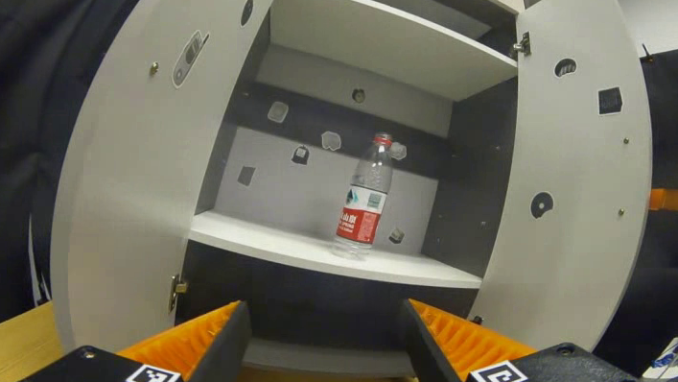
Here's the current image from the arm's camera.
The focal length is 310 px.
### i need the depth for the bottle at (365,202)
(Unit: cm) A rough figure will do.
~49 cm

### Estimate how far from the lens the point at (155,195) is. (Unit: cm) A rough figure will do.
~23 cm

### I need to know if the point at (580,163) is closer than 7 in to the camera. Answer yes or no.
no

